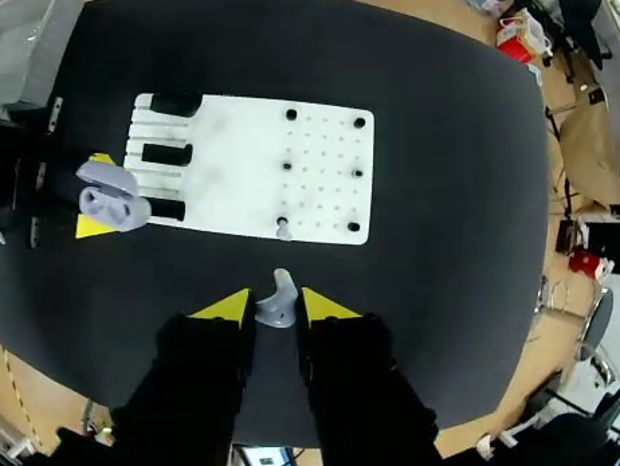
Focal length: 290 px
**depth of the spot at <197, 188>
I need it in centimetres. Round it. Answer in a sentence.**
From the lens, the spot at <197, 188> is about 30 centimetres away.

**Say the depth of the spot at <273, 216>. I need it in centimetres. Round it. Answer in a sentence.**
The picture puts the spot at <273, 216> at a depth of 31 centimetres.

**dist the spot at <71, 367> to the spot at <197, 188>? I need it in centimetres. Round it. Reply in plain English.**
Straight-line distance, the spot at <71, 367> to the spot at <197, 188>: 38 centimetres.

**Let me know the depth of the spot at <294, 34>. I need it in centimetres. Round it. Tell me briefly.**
The depth at the spot at <294, 34> is 30 centimetres.

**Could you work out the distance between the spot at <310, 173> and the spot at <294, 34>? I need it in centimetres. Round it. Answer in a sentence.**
The 3D distance between the spot at <310, 173> and the spot at <294, 34> comes to 19 centimetres.

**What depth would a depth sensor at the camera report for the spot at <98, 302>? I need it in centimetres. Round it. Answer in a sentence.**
Seen from the camera, the spot at <98, 302> lies at a depth of 30 centimetres.

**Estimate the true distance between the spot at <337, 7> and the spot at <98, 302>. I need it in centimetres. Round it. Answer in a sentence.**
From the spot at <337, 7> to the spot at <98, 302> it is 52 centimetres.

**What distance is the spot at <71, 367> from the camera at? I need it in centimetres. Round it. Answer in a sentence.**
From the viewpoint of this photo, the spot at <71, 367> is 30 centimetres away.

